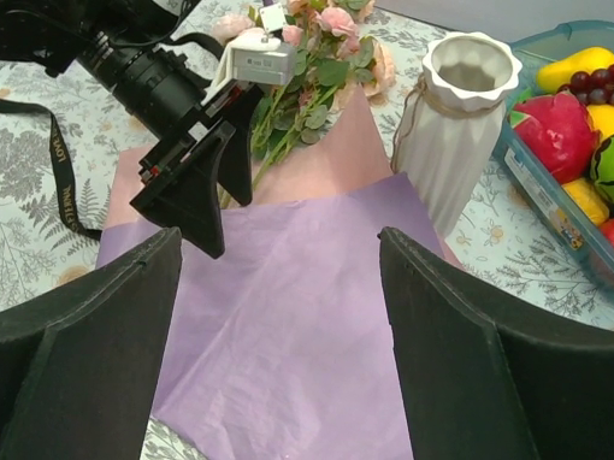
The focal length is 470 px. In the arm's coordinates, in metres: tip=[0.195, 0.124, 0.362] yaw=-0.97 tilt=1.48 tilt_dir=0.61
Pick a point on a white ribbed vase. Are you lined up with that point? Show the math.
White ribbed vase: at (447, 134)
Spot straight below the gripper: (307, 413)
Offset right in the picture ≈ 0.117 m
Offset up in the picture ≈ 0.166 m
Picture right, in the arm's axes = (cos(yaw), sin(yaw)) = (cos(-0.97), sin(-0.97)) = (0.565, -0.825)
Picture up, in the arm's axes = (-sin(yaw), cos(yaw)) = (0.825, 0.565)
Move = offset right · picture right + offset up · picture up = 0.117 · (0.565, -0.825) + 0.166 · (0.825, 0.565) = (0.203, -0.003) m
New position = tip + move = (0.195, 0.124) + (0.203, -0.003) = (0.398, 0.121) m
Distance to move = √(0.203² + (-0.003)²) = 0.203 m
Lined up (within 0.02 m)? 0.203 ≥ 0.02, so no
